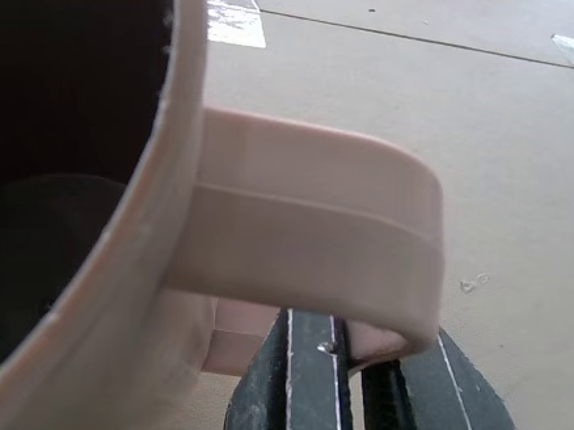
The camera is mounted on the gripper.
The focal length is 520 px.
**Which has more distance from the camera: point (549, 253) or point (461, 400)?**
Point (549, 253).

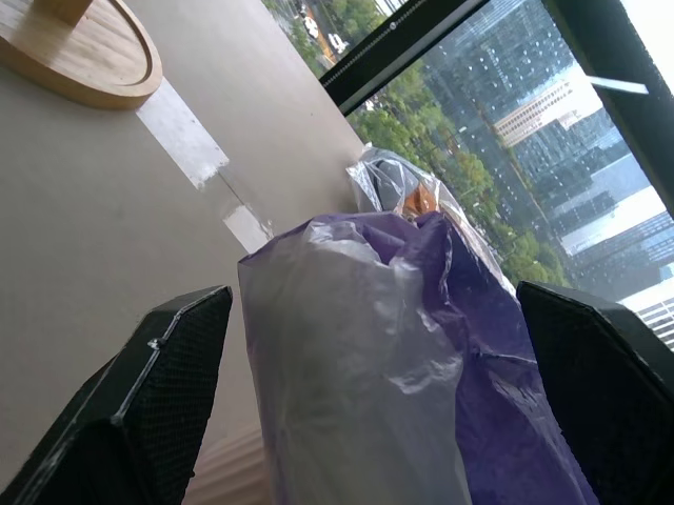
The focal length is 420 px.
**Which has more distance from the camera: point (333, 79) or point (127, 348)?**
Point (333, 79).

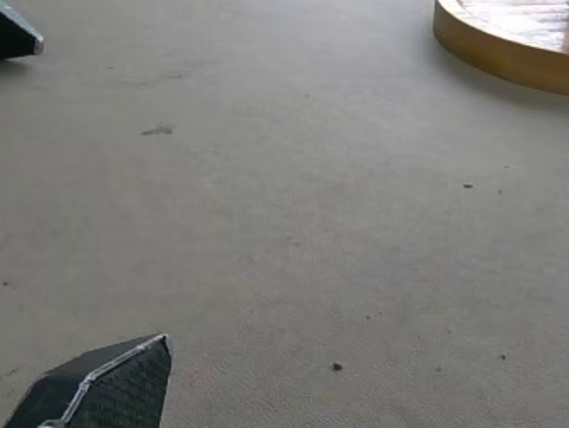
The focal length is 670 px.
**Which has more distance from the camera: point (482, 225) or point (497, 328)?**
Point (482, 225).

